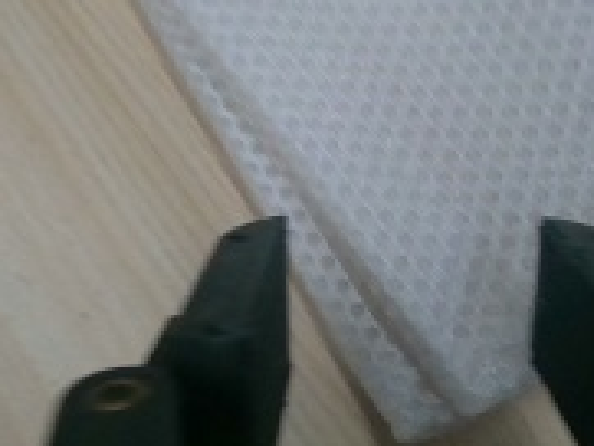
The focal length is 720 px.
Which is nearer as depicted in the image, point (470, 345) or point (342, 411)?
point (470, 345)

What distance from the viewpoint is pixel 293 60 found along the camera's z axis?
13.9cm

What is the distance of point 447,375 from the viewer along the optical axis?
0.362 ft

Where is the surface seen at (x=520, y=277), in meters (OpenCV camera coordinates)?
(0.035, 0.009, 0.110)

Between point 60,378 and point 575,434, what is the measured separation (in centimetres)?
9.3

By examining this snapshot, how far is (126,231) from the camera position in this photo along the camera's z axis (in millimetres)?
139

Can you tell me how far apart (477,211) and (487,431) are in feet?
0.13

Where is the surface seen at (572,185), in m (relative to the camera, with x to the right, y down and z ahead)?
(0.045, -0.006, 0.112)

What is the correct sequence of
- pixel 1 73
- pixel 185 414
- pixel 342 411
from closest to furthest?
pixel 185 414 < pixel 342 411 < pixel 1 73

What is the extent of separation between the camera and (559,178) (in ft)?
0.37

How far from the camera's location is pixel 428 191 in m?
0.12

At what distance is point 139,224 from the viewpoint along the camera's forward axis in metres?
0.14

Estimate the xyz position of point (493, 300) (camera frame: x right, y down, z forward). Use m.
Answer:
(0.031, 0.012, 0.109)

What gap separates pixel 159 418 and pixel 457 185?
0.07 metres

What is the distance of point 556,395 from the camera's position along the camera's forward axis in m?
0.09

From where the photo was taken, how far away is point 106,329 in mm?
136

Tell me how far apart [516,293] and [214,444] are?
57mm

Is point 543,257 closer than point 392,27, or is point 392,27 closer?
point 543,257

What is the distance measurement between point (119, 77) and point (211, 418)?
0.09m

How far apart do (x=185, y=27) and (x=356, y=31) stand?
0.03m

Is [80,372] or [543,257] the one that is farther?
[80,372]

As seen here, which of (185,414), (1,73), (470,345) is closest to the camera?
(185,414)

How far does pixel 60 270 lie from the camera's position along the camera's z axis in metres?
0.14
